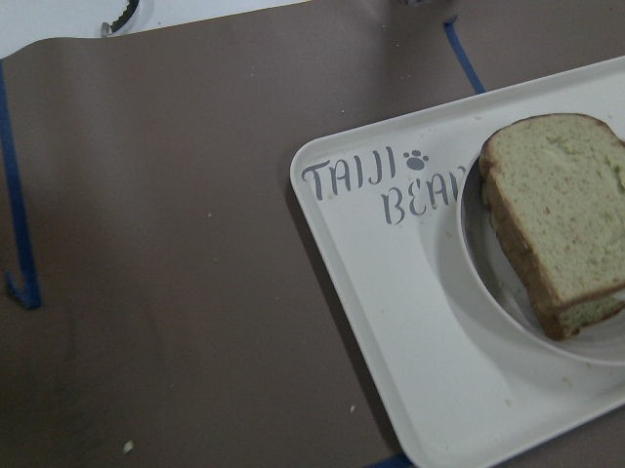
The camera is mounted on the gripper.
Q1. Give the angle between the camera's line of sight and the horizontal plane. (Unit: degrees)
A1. 69

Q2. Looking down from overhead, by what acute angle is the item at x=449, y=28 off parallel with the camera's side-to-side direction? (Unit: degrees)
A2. 78

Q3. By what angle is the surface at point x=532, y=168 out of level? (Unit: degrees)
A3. 6

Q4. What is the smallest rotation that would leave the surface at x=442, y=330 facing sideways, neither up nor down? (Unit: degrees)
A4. 89

